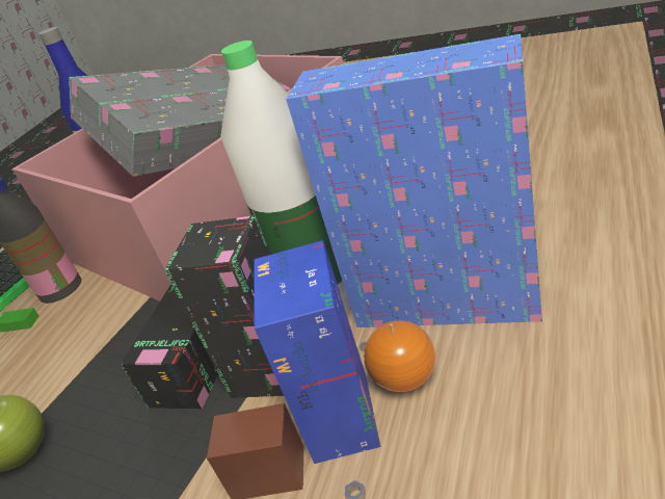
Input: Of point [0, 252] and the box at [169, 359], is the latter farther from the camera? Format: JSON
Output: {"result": false}
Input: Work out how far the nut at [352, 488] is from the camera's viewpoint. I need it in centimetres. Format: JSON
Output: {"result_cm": 53}
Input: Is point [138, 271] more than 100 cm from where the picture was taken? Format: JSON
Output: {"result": false}
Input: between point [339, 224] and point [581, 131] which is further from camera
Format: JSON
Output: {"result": "point [581, 131]"}
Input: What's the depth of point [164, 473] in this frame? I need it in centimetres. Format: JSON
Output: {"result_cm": 60}
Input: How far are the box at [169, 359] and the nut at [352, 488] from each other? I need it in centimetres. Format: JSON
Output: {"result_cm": 22}
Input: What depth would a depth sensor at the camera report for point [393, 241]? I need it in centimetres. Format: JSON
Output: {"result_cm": 61}
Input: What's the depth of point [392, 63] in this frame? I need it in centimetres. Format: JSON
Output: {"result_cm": 54}
